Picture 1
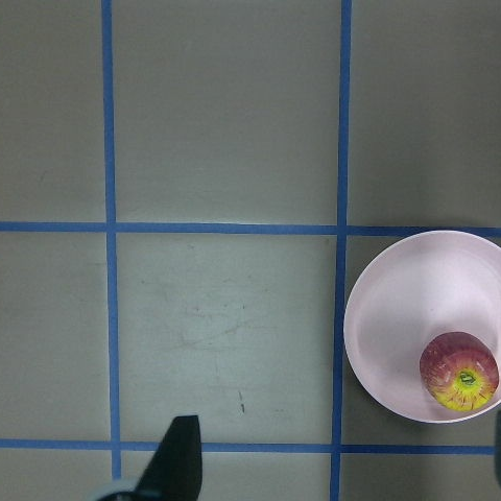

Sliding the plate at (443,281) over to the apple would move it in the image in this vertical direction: down.
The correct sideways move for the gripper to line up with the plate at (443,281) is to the right.
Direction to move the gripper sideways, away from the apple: left.
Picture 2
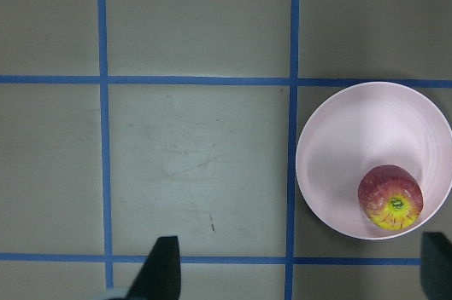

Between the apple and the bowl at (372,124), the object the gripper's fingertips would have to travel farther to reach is the bowl.
